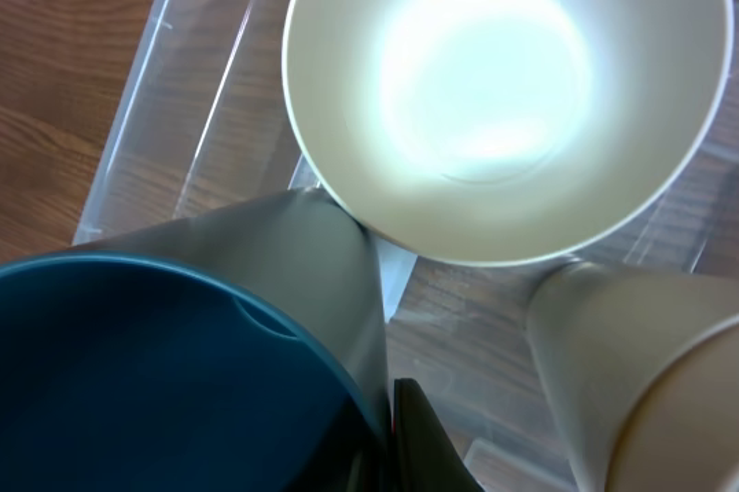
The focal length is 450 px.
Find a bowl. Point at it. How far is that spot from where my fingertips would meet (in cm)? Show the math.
Where the fingertips would meet: at (379, 406), depth: about 9.5 cm
Bowl: at (502, 116), depth: about 23.7 cm
Ahead = object depth - fingertip depth = 23.7 - 9.5 = 14.2 cm
Right of the fingertips: about 6.5 cm
Down from the fingertips: about -10.2 cm
Straight-line distance = sqrt(ahead^2 + right^2 + down^2) = sqrt(14.2^2 + 6.5^2 + (-10.2)^2) = 18.7 cm
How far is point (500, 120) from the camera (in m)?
0.237
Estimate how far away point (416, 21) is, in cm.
22.5
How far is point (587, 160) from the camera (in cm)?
22.0
